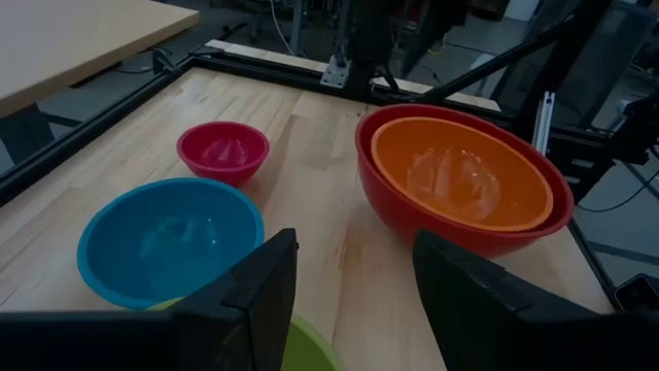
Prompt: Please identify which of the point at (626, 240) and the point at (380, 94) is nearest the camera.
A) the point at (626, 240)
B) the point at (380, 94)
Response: B) the point at (380, 94)

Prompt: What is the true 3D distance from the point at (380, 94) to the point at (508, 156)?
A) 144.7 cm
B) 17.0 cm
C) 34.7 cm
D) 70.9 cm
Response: C) 34.7 cm

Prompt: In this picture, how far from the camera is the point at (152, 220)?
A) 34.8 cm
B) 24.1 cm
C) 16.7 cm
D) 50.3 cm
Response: A) 34.8 cm

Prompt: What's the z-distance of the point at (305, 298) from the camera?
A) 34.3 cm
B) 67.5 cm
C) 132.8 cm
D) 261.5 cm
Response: A) 34.3 cm

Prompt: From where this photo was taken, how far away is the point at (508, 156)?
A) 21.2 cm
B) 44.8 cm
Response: B) 44.8 cm

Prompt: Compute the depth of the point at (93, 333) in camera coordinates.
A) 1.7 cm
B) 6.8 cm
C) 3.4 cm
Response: C) 3.4 cm

